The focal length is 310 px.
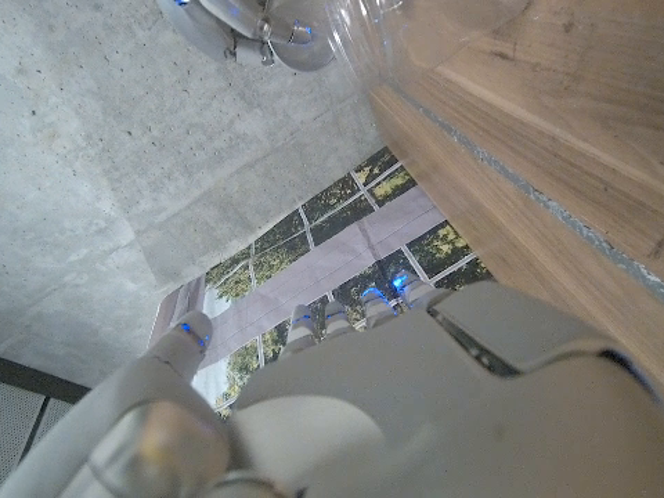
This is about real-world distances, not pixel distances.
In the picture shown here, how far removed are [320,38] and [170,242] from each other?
803 mm

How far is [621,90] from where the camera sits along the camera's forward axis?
0.180 meters

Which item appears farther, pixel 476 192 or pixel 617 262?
pixel 476 192

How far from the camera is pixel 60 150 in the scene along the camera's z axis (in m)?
0.740

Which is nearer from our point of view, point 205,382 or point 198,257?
point 205,382

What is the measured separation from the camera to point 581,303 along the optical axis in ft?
1.038

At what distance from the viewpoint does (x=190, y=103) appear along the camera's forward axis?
0.750 meters

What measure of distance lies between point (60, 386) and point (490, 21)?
163.2 cm

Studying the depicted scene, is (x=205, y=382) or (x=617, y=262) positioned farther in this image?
(x=205, y=382)

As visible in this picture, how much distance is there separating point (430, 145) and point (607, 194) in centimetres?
34.5

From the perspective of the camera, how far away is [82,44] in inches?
25.27

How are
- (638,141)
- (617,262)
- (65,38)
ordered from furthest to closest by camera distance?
(65,38) → (617,262) → (638,141)

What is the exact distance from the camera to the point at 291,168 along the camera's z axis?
0.907 meters

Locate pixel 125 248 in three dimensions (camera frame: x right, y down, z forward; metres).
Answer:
(-0.625, -0.001, 0.929)

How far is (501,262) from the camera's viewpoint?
0.475 metres

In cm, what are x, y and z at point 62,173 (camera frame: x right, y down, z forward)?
(-67.3, -17.3, 77.2)

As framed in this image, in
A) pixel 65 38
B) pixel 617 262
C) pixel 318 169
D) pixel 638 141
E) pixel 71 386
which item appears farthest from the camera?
pixel 71 386

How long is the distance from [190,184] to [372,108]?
537mm

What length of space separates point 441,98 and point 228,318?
66.7 centimetres

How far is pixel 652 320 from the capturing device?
23.7cm

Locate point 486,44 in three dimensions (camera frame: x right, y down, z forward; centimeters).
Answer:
(13.5, -16.4, 27.7)

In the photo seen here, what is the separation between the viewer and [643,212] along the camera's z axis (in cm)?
20.2

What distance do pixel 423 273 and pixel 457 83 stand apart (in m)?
0.337
